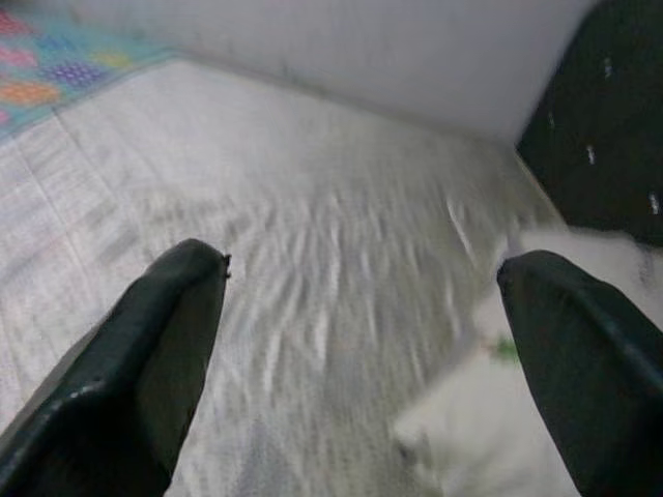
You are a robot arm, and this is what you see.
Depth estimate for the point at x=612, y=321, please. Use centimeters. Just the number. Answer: 6.8
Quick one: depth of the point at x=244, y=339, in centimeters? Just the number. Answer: 55.6
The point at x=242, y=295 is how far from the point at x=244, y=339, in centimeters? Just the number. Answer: 8.0
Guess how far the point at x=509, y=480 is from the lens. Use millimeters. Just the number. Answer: 390
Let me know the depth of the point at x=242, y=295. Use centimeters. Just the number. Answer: 61.7
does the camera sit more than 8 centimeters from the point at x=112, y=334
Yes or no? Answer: No
